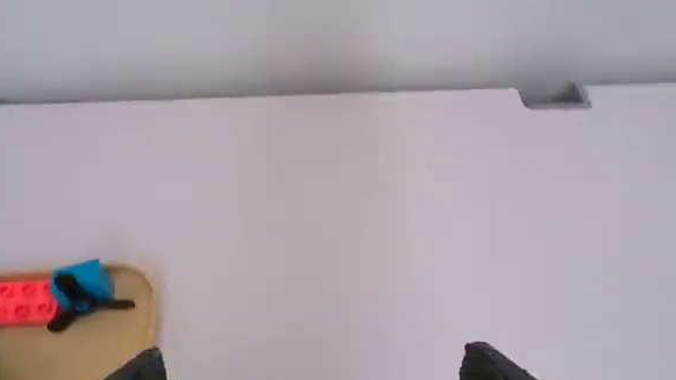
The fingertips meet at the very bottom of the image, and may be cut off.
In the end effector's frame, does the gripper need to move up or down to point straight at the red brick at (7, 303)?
In gripper coordinates, pointing straight at the red brick at (7, 303) requires the gripper to move down.

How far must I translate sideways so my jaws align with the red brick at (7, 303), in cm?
Roughly 22.0cm to the left for the red brick at (7, 303).

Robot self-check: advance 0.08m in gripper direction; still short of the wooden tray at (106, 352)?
yes

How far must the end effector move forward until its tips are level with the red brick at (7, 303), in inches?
The red brick at (7, 303): 7.4in.

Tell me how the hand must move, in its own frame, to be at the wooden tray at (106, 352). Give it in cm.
In the end effector's own frame, reaching the wooden tray at (106, 352) takes a move of 14.3cm to the left, 15.5cm down and 16.4cm forward.

